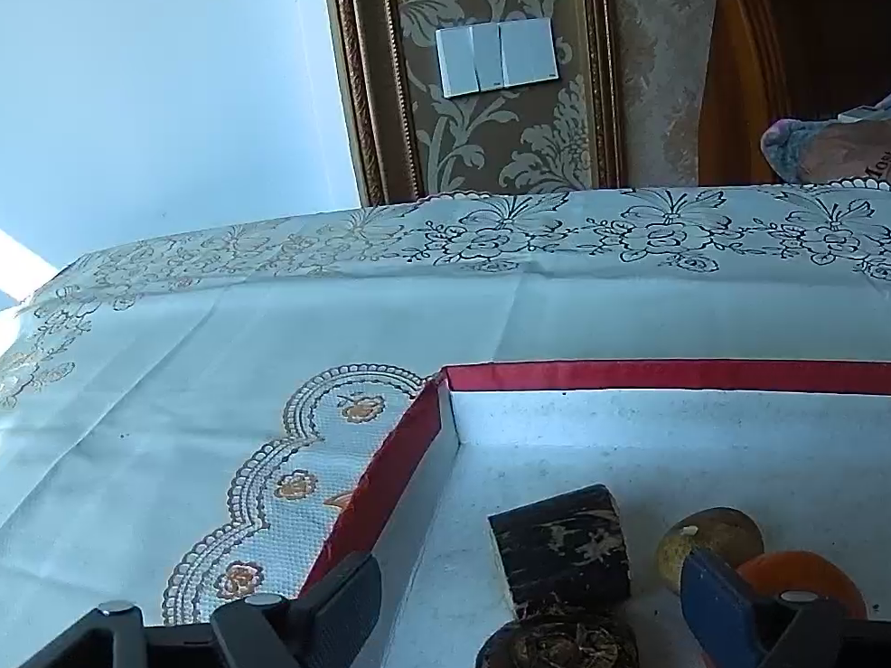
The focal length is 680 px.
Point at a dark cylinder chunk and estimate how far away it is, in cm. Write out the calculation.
Location: (558, 552)
Endpoints: (503, 573), (624, 539)
Apparent size = √((624 - 503)² + (573 - 539)²) = 126 px
Actual size ≈ 3.3 cm
Depth = focal length × actual size / apparent size = 680 × 3.3 / 126 = 17.8 cm
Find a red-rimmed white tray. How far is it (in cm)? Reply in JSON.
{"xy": [801, 379], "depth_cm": 23.0}
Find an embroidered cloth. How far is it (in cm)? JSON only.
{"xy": [177, 379], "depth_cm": 33.3}
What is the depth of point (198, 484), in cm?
25.7
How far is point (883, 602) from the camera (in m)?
0.177
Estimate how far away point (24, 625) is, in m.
0.192
